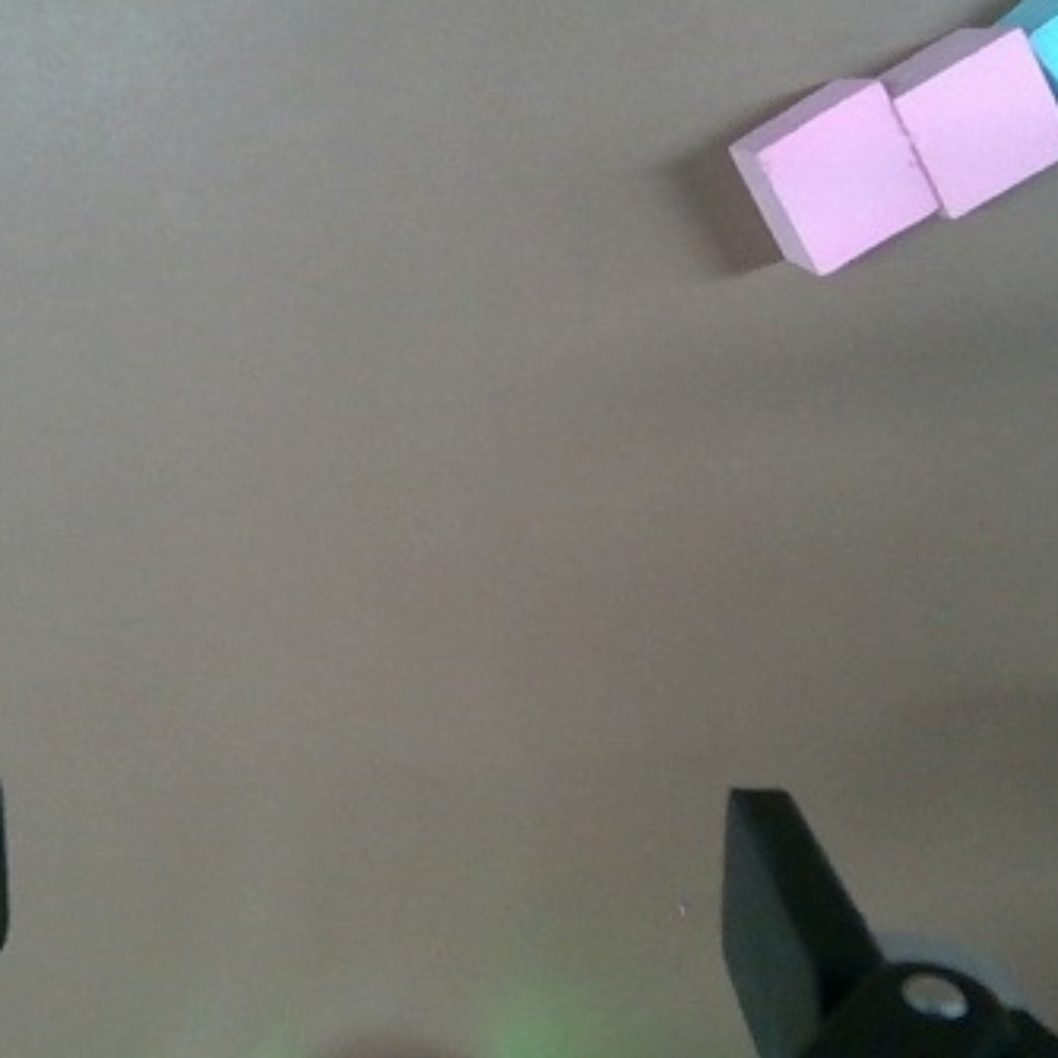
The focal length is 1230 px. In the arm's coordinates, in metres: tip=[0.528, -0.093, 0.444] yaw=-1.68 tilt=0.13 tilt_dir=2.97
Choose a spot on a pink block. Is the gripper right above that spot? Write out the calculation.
Pink block: pixel (831, 169)
Where the gripper would land: (429, 316)
Gap right in the image: about 0.175 m
Gap up in the image: about 0.072 m
Image right, in the arm's axes = (cos(yaw), sin(yaw)) = (cos(-1.68), sin(-1.68)) = (-0.109, -0.994)
Image up, in the arm's axes = (-sin(yaw), cos(yaw)) = (0.994, -0.109)
Move = gap right * image right + gap up * image up = 0.175 * (-0.109, -0.994) + 0.072 * (0.994, -0.109) = (0.052, -0.182) m
Target = tip + move = (0.528, -0.093) + (0.052, -0.182) = (0.580, -0.275) m
Length of the move = sqrt(0.052^2 + (-0.182)^2) = 0.189 m
Lined up (within 0.02 m)? 0.189 >= 0.02, so no
